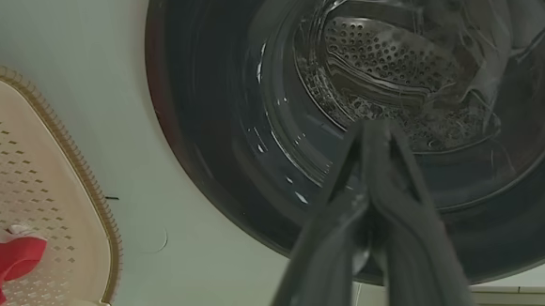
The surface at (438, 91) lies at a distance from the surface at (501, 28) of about 9.8 centimeters.
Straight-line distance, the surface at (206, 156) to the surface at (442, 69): 25.5 centimeters.
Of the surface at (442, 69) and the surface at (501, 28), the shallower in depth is the surface at (501, 28).
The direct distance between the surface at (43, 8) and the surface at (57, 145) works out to 13.0 centimeters.
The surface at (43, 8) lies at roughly 46.5 centimeters from the camera.
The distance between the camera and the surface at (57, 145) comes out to 47.1 centimeters.
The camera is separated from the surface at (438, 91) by 45.3 centimeters.
